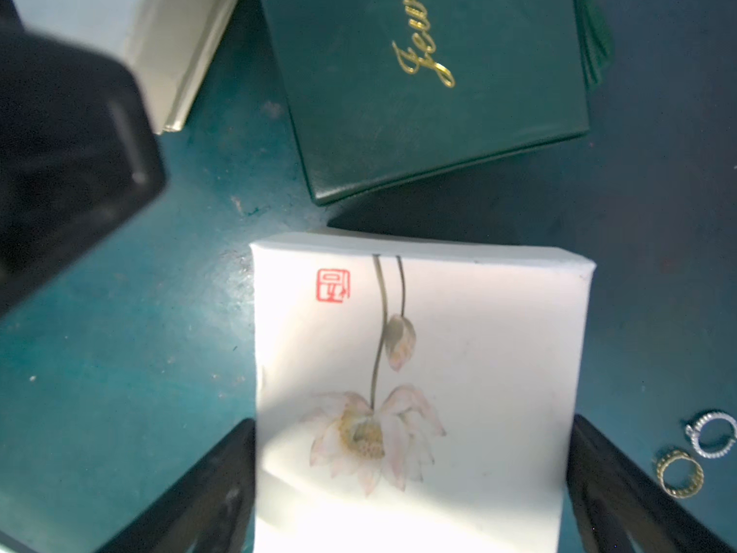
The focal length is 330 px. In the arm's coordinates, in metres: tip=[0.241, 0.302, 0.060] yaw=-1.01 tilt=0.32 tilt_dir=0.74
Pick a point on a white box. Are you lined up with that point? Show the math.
White box: at (431, 478)
Spot straight below the gripper: (419, 450)
Error right in the picture ≈ 0.004 m
Error up in the picture ≈ 0.000 m
Picture right, in the arm's axes = (cos(yaw), sin(yaw)) = (cos(-1.01), sin(-1.01)) = (0.532, -0.847)
Picture up, in the arm's axes = (-sin(yaw), cos(yaw)) = (0.847, 0.532)
Move = error right * picture right + error up * picture up = 0.004 * (0.532, -0.847) + 0.000 * (0.847, 0.532) = (0.002, -0.003) m
Goal = tip + move = (0.241, 0.302) + (0.002, -0.003) = (0.243, 0.299) m
Distance to move = sqrt(0.002^2 + (-0.003)^2) = 0.004 m
Lined up (within 0.02 m)? 0.004 < 0.02, so yes
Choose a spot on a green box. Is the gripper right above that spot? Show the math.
Green box: at (431, 72)
Spot straight below the gripper: (419, 450)
Error right in the picture ≈ 0.002 m
Error up in the picture ≈ 0.100 m
Picture right, in the arm's axes = (cos(yaw), sin(yaw)) = (cos(-1.01), sin(-1.01)) = (0.532, -0.847)
Picture up, in the arm's axes = (-sin(yaw), cos(yaw)) = (0.847, 0.532)
Move = error right * picture right + error up * picture up = 0.002 * (0.532, -0.847) + 0.100 * (0.847, 0.532) = (0.086, 0.052) m
Goal = tip + move = (0.241, 0.302) + (0.086, 0.052) = (0.327, 0.354) m
Distance to move = sqrt(0.086^2 + 0.052^2) = 0.100 m
Lined up (within 0.02 m)? 0.100 >= 0.02, so no
